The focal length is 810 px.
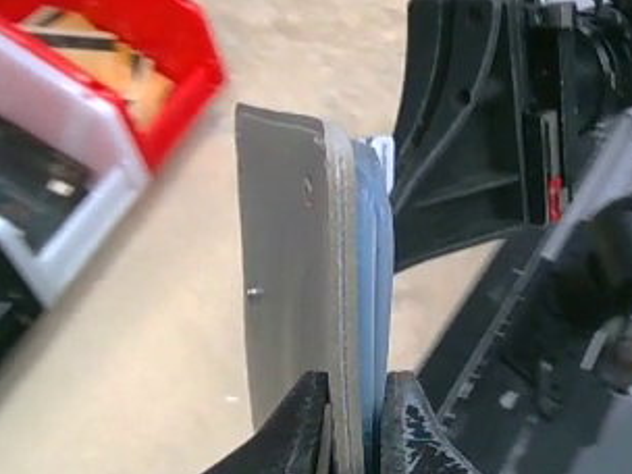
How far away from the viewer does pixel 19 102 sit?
56.7 centimetres

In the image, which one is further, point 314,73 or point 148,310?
point 314,73

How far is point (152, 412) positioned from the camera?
54.0 cm

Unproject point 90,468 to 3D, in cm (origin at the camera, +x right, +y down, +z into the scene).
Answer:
(-13.7, 14.2, 50.8)

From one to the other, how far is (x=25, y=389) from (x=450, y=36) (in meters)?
0.345

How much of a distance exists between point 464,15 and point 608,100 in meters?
0.089

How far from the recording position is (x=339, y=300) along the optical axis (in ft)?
0.407

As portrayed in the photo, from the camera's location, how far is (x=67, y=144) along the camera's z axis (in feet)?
1.895

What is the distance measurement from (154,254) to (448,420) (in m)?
0.254

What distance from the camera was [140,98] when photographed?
2.110 ft

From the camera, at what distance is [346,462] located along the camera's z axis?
4.24 inches

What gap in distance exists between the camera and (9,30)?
53.9cm

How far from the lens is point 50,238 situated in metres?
0.531

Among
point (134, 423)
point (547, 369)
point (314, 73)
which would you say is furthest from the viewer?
point (314, 73)

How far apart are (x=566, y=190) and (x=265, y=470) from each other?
0.281m

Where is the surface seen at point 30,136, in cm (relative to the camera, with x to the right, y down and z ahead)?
(-19.5, -6.9, 58.2)

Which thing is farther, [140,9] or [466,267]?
[466,267]
